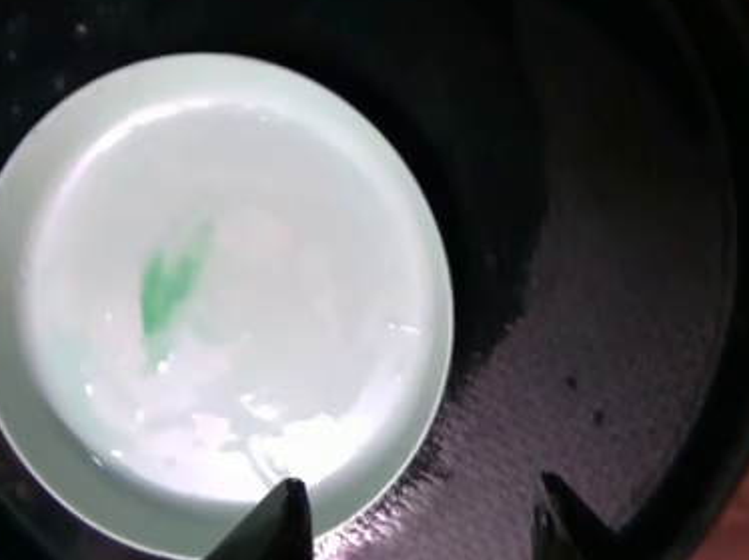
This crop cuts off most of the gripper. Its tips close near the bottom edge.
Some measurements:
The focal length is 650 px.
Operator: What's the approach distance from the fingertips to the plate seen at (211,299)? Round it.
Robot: 16 centimeters.
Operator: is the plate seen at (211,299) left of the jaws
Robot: Yep.
